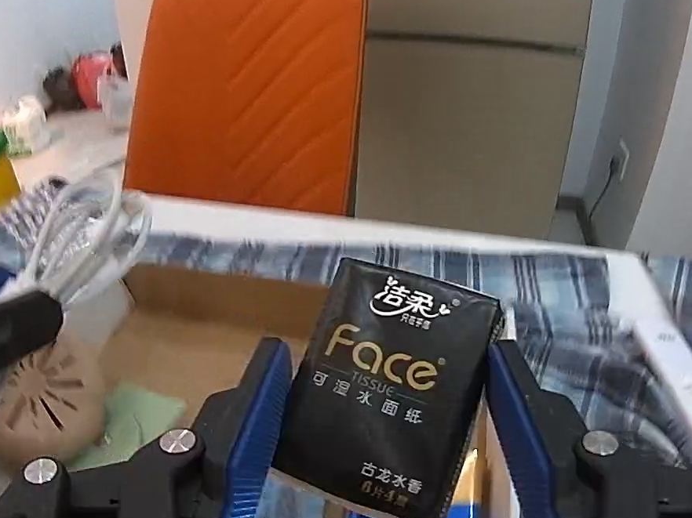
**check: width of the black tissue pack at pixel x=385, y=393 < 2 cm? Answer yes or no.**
no

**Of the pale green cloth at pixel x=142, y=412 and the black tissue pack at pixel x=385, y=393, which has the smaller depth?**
black tissue pack

